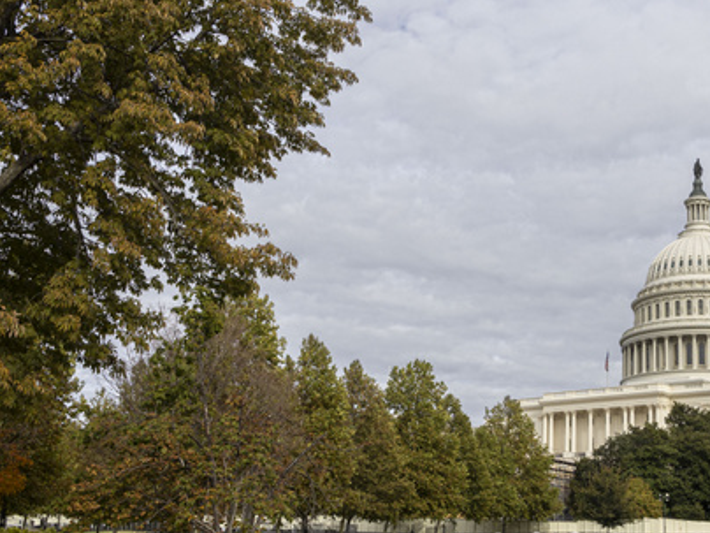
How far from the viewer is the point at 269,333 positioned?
50639mm

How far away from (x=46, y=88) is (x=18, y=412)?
8.74 metres

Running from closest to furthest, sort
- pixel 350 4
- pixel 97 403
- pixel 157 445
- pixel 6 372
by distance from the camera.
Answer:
pixel 6 372
pixel 157 445
pixel 350 4
pixel 97 403

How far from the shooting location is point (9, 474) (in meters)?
35.0

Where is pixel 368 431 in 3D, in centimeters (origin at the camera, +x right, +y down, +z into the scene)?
(87, 1080, 6292)

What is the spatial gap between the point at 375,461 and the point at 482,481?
15.8m

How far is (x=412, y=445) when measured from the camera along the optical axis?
68971 millimetres

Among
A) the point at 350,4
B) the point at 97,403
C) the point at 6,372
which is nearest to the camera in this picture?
the point at 6,372

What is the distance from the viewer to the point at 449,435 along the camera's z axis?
71387 millimetres

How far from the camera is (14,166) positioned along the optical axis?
1725 centimetres

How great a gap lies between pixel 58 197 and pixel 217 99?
408 centimetres

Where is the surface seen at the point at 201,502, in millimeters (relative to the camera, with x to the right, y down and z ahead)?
(-2858, 4383, 17985)

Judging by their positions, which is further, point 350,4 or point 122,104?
point 350,4

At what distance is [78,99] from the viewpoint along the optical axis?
1726 cm

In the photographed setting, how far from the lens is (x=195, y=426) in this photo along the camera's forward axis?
17.5 meters

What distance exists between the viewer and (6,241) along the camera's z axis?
1932 cm

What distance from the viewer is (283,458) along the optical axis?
20.9 m

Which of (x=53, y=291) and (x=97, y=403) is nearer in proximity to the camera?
(x=53, y=291)

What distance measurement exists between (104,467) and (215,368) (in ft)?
22.4

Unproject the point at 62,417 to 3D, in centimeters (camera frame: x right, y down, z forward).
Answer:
(-1154, 597, 3840)

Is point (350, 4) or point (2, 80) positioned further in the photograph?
point (350, 4)

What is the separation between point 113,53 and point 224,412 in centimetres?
696

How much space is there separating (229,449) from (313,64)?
27.4 ft
